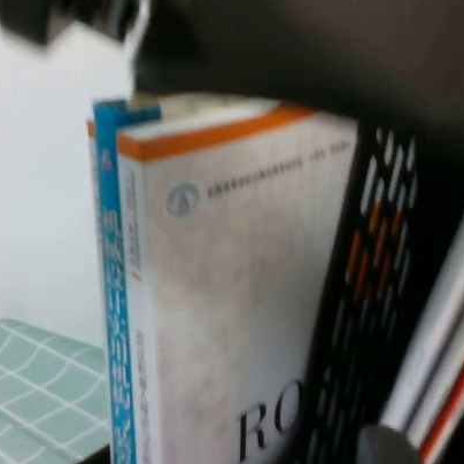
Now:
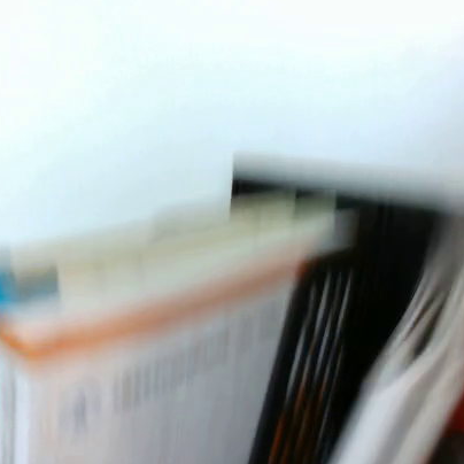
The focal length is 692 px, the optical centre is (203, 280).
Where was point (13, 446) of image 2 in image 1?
[136, 229]
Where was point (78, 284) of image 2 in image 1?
[177, 110]
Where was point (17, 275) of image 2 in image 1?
[131, 103]
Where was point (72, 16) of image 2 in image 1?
out of view
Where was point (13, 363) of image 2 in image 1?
[132, 164]
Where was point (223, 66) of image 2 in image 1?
out of view
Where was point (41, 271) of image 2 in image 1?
[149, 101]
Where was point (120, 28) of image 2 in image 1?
out of view
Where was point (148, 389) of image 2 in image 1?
[236, 195]
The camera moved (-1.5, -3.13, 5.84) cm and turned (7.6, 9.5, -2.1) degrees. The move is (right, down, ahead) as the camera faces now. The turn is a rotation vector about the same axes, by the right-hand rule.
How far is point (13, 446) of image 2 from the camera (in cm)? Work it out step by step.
In image 1: (136, 229)
Lens distortion: small
With the camera's turn undone = (136, 229) rotated by (-7.6, -9.5, 2.1) degrees = (17, 316)
Parallax in y = 316 - 446 = -130 px
Pixels from centre = 316 - 280 = 36 px
Depth = (focal length * move down - pixels from centre * move ahead) / parallax = (692 * (-3.13) - 36 * 5.84) / (-130) = (-2165.96 - 210.24) / (-130) = -2376.2 / (-130) = 18.3 cm
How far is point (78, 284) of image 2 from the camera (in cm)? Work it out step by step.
In image 1: (177, 110)
Lens distortion: small
With the camera's turn undone = (177, 110) rotated by (-7.6, -9.5, 2.1) degrees = (67, 200)
Parallax in y = 200 - 284 = -84 px
Pixels from centre = 200 - 280 = -80 px
Depth = (focal length * move down - pixels from centre * move ahead) / parallax = (692 * (-3.13) - (-80) * 5.84) / (-84) = (-2165.96 - (-467.2)) / (-84) = -1698.76 / (-84) = 20.2 cm
